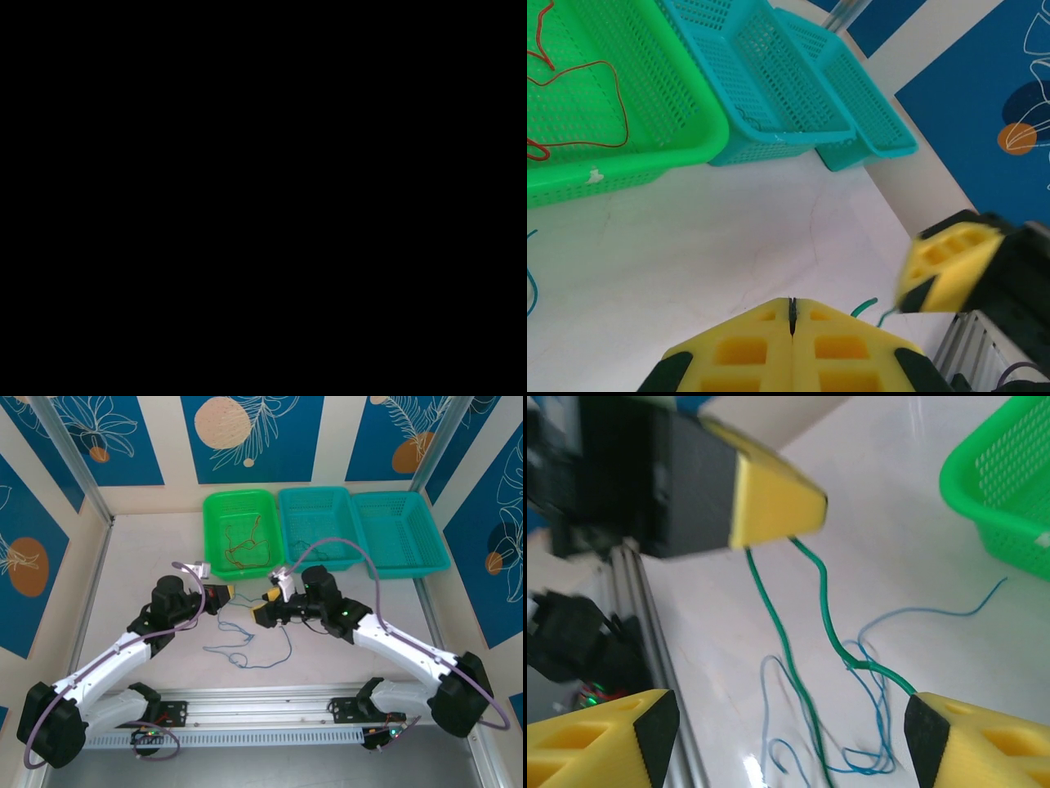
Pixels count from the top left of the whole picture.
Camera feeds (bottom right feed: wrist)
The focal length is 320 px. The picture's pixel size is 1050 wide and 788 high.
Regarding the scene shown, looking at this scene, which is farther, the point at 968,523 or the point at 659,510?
the point at 968,523

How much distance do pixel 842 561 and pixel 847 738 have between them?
206 millimetres

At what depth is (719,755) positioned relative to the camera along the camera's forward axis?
32.6 centimetres

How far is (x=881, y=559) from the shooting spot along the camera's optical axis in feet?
1.243

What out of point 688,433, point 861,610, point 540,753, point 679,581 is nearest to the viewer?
point 540,753

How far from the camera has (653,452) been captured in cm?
12.8

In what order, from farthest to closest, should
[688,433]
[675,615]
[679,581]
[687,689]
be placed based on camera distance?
[679,581] → [675,615] → [687,689] → [688,433]

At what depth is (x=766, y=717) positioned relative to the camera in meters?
0.328

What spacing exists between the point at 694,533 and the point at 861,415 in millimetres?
565

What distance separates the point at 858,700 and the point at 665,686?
0.245 meters

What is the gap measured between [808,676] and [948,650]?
5.39 inches

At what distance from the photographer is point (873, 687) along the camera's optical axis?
0.983ft

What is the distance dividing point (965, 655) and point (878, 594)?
106mm

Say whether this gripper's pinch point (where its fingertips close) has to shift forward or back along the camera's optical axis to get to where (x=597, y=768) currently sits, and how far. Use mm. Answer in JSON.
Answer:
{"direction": "back", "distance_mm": 36}

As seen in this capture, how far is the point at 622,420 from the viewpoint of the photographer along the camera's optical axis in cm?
11.9

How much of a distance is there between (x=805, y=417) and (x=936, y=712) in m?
0.717

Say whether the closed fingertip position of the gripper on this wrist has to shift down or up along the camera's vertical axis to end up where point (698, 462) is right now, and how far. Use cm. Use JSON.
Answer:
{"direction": "up", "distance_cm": 8.2}

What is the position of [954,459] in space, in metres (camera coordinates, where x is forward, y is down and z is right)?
(0.285, -0.119, 0.150)

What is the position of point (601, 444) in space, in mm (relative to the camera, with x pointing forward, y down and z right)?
(115, -54, -67)

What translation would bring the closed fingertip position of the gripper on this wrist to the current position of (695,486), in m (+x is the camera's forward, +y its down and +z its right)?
(0.030, -0.074, -0.037)

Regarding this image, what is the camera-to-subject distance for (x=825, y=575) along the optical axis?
1.279 ft

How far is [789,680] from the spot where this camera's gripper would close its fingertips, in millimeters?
254

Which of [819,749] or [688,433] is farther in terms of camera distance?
[819,749]

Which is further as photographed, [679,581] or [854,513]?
[679,581]

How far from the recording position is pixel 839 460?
528 millimetres

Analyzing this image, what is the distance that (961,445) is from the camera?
0.290 metres

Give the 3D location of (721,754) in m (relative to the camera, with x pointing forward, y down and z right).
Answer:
(0.325, 0.165, -0.067)
